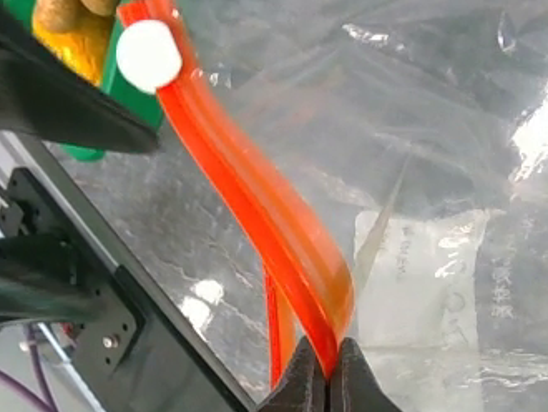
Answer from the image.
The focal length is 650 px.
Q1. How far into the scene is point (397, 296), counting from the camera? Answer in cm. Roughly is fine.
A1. ~37 centimeters.

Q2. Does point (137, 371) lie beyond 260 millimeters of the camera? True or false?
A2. True.

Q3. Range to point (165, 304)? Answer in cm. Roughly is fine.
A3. ~50 centimeters.

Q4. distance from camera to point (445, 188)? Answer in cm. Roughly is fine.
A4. ~34 centimeters.

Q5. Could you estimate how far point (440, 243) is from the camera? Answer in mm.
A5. ~348 millimeters.

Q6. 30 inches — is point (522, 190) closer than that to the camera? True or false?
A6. True.

